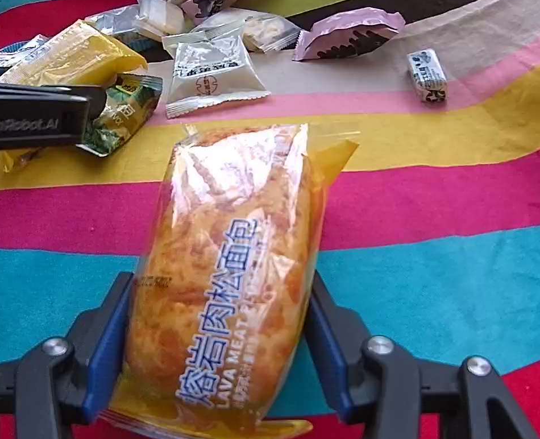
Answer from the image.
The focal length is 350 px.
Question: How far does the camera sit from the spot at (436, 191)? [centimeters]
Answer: 16.0 cm.

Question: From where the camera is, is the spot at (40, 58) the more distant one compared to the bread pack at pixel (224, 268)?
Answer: Yep.

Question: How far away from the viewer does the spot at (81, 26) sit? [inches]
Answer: 7.3 in.

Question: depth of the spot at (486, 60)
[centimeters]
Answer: 18.4 cm.

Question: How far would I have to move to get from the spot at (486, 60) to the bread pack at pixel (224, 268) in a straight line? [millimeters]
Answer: 218 mm.

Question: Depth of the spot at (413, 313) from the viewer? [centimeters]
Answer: 12.6 cm.

